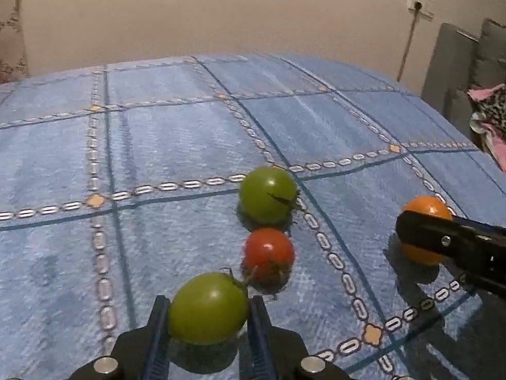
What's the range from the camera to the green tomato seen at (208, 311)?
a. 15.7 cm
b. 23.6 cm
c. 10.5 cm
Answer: c
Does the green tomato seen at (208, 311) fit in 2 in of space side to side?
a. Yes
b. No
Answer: a
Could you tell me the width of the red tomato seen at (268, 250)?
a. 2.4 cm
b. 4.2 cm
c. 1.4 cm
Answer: a
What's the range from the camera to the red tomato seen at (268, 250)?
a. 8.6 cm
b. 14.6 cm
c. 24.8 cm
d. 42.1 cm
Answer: b
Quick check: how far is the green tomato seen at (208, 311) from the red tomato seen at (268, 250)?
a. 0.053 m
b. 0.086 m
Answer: a
